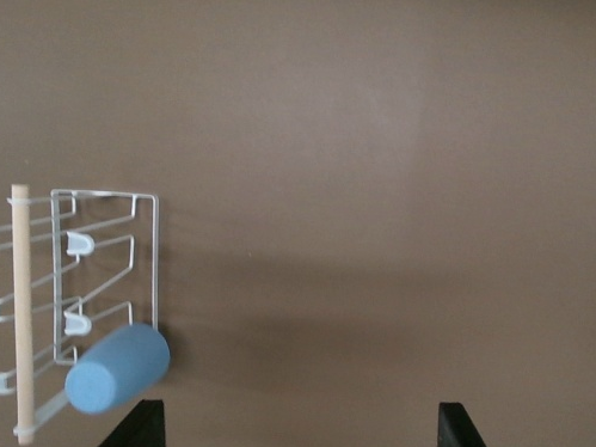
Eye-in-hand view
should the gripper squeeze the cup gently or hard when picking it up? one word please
gently
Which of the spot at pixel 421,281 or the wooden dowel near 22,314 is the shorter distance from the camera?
The wooden dowel near 22,314, I think.
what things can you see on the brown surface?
there's a white wire rack with a wooden bar and a blue cup.
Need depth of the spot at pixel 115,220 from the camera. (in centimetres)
About 60.6 cm from the camera.
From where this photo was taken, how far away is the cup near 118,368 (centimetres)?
The cup near 118,368 sits about 49.0 cm away.
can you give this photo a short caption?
dish rack and cup on a brown surface
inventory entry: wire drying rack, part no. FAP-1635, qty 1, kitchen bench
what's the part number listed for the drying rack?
the part number listed is FAP-1635.
